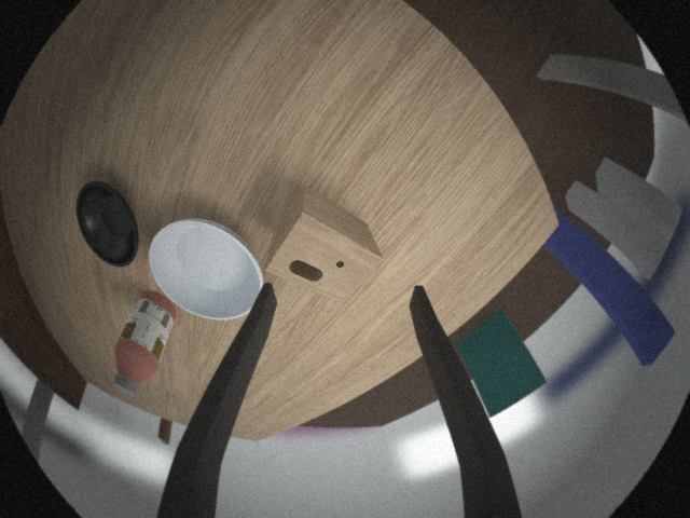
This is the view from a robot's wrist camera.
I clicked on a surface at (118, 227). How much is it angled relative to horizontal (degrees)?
0
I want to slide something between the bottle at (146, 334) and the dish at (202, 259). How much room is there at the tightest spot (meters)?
0.043
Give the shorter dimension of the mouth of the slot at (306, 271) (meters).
0.012
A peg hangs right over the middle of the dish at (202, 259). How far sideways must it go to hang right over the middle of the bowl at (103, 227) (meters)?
0.123
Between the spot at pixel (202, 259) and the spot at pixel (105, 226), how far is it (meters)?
0.131
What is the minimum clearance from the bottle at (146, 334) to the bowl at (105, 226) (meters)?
0.056
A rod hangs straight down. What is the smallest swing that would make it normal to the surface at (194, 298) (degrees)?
57
